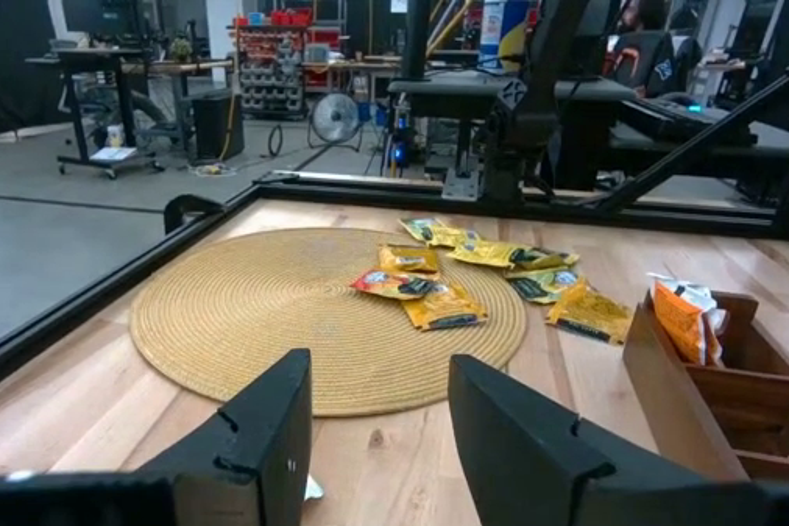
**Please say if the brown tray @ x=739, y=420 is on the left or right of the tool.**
That's right.

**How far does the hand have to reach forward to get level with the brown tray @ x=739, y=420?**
16.8 cm ahead.

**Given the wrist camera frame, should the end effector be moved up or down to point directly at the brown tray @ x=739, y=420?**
Shift down.

